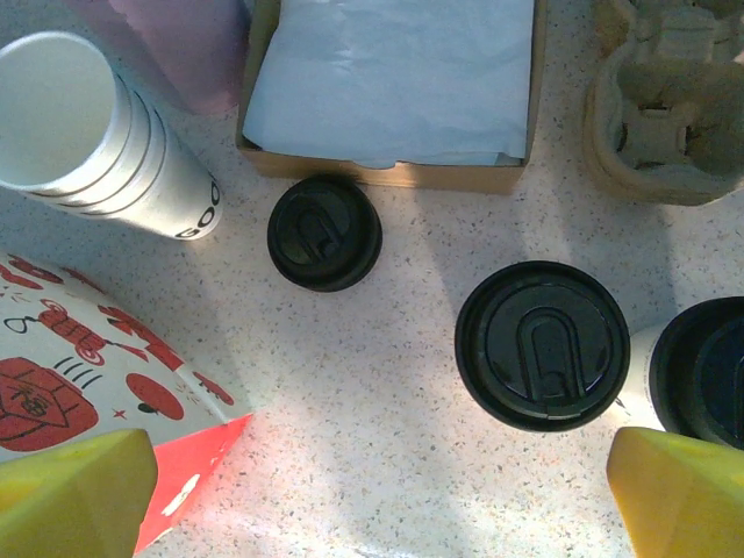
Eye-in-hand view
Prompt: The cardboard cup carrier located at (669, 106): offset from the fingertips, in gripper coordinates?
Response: 19.9 centimetres right, then 4.5 centimetres up, then 26.3 centimetres forward

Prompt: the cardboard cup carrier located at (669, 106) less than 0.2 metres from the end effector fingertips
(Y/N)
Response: N

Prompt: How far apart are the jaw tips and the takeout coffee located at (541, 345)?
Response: 15.4 centimetres

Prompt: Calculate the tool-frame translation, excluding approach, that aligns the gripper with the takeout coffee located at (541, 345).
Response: 8.0 centimetres right, then 5.4 centimetres down

